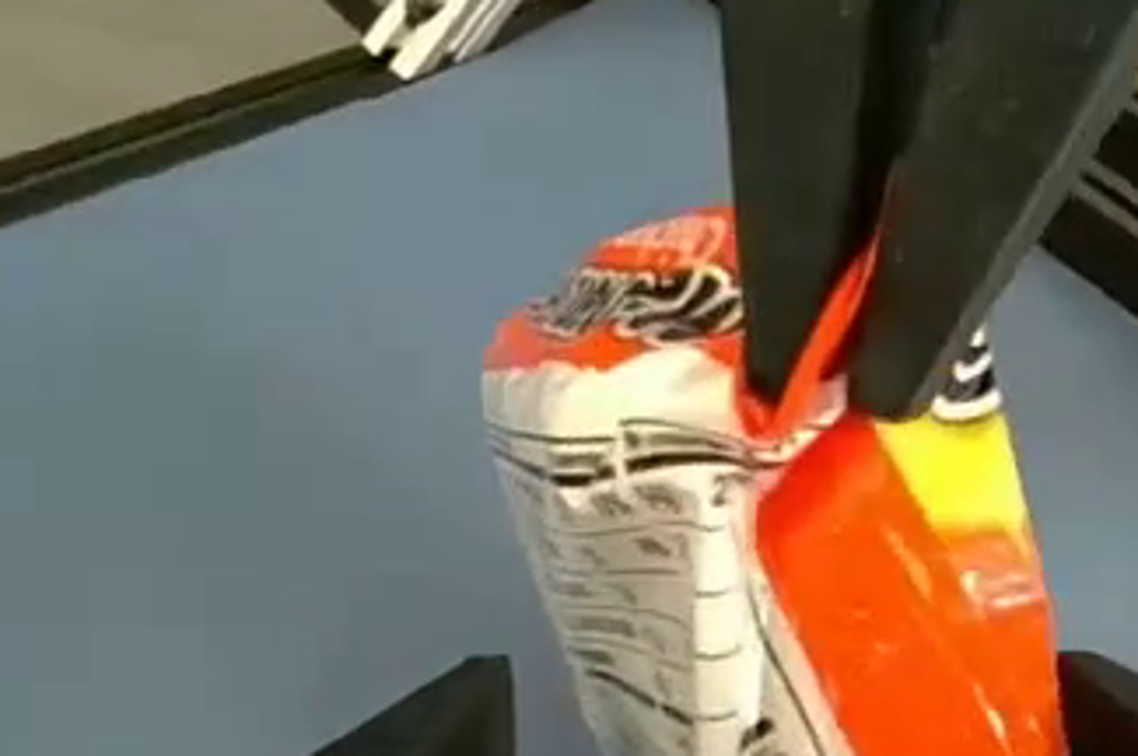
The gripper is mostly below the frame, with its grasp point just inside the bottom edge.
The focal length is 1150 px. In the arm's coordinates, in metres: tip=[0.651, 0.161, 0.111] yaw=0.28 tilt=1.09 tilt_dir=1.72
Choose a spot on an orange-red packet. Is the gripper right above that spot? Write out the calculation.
Orange-red packet: pixel (936, 740)
Spot straight below the gripper: (808, 723)
Offset right in the image ≈ 0.000 m
Offset up in the image ≈ -0.017 m
Image right, in the arm's axes = (cos(yaw), sin(yaw)) = (cos(0.28), sin(0.28)) = (0.961, 0.276)
Image up, in the arm's axes = (-sin(yaw), cos(yaw)) = (-0.276, 0.961)
Move = offset right × image right + offset up × image up = 0.000 × (0.961, 0.276) + (-0.017) × (-0.276, 0.961) = (0.005, -0.016) m
New position = tip + move = (0.651, 0.161) + (0.005, -0.016) = (0.656, 0.145) m
Length of the move = √(0.005² + (-0.016)²) = 0.017 m
Lined up (within 0.02 m)? 0.017 < 0.02, so yes
